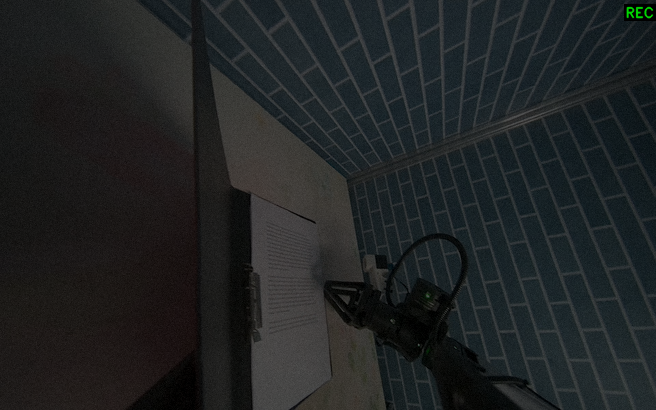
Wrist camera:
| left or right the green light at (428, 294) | right |
